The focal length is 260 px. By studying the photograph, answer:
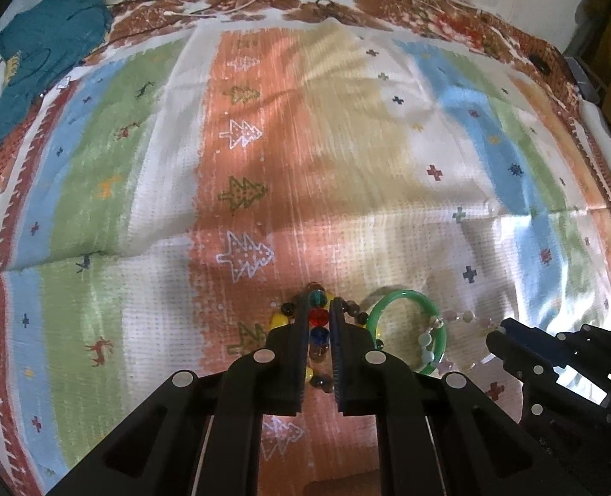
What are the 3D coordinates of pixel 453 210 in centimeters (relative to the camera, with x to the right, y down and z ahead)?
(13.5, -3.4, 21.0)

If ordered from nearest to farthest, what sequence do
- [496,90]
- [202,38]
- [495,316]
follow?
[495,316] → [202,38] → [496,90]

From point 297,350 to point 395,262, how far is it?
14.2 cm

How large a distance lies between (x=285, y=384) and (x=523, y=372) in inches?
5.38

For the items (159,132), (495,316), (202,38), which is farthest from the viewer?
(202,38)

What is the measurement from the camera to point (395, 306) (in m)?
0.193

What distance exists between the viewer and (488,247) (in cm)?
20.7

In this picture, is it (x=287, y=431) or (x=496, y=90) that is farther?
(x=496, y=90)

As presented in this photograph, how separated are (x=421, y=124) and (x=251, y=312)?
0.891 ft

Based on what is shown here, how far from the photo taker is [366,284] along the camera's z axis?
197mm

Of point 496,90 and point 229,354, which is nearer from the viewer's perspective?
point 229,354

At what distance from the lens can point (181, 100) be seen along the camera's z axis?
247mm

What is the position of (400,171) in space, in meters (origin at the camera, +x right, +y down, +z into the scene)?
(0.091, -0.074, 0.234)

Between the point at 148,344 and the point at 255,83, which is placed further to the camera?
the point at 255,83

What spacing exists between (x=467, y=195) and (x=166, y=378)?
31.3cm

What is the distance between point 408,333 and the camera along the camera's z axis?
186 millimetres

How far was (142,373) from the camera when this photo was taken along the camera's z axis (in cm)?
15.2

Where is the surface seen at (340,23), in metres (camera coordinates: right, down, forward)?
(0.057, -0.412, 0.346)

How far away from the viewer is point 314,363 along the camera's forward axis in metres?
0.175

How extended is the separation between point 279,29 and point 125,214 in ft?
1.250

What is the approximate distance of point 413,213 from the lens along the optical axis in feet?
0.669

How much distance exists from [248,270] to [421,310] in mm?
139

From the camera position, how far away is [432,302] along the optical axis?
19.5 cm
